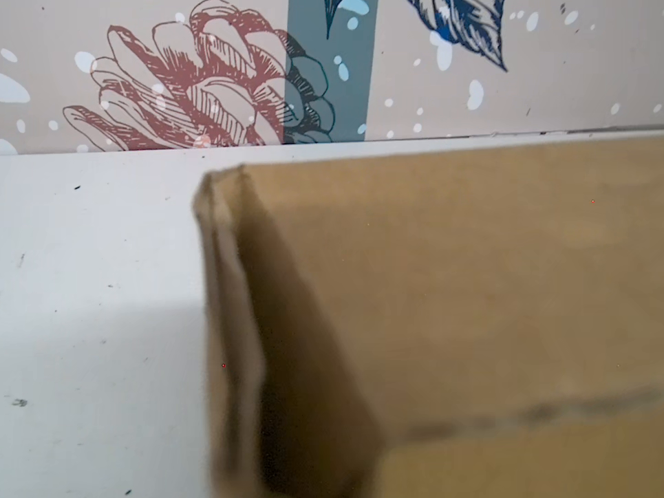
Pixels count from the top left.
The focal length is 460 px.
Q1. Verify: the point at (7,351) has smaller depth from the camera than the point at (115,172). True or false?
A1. True

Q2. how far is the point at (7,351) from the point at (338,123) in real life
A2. Around 37.4 centimetres

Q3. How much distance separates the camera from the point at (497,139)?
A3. Around 55.5 centimetres

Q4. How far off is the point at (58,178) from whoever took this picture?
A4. Around 35.3 centimetres

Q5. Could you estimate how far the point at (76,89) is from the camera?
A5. Around 40.3 centimetres

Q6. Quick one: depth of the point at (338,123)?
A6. Around 49.9 centimetres

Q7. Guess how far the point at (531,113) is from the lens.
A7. Around 55.8 centimetres

